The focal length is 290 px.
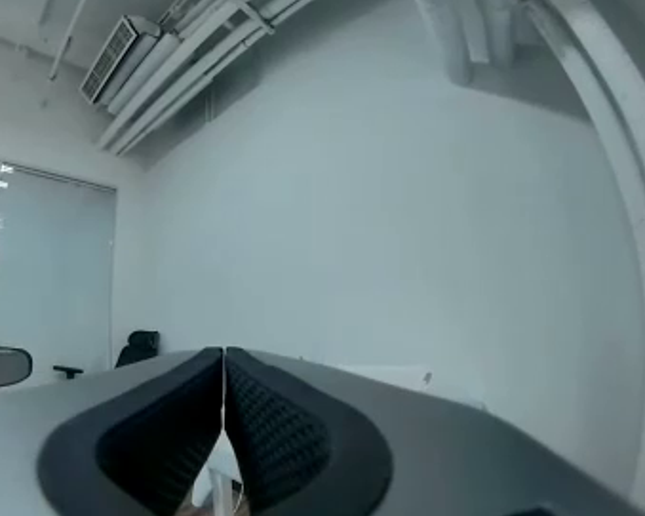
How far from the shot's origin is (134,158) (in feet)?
7.75

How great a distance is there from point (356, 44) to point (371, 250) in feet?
3.70

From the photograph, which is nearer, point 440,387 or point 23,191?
point 440,387

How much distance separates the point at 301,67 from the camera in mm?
1572

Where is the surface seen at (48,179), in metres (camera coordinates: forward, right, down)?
(1.622, -2.264, -0.586)

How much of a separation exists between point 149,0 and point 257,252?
2.16 meters

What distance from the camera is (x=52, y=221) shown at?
5.442 feet

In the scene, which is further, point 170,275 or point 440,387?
point 170,275

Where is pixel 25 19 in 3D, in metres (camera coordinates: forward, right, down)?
(0.986, -2.311, -1.942)

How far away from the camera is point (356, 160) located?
1.39m

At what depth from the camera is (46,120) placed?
1.56 meters

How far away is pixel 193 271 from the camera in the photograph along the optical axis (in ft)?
6.37

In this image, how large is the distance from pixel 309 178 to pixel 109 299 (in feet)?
6.70

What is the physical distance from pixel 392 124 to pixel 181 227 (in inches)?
65.81

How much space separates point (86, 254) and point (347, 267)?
85.04 inches

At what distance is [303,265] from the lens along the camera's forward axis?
59.21 inches

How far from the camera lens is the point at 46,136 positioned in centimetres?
157.6

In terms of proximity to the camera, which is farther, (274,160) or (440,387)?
(274,160)

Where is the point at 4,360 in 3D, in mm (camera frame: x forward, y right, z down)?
(122, -210, 89)

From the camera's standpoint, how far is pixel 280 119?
5.350ft

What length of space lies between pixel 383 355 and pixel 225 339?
0.96 m
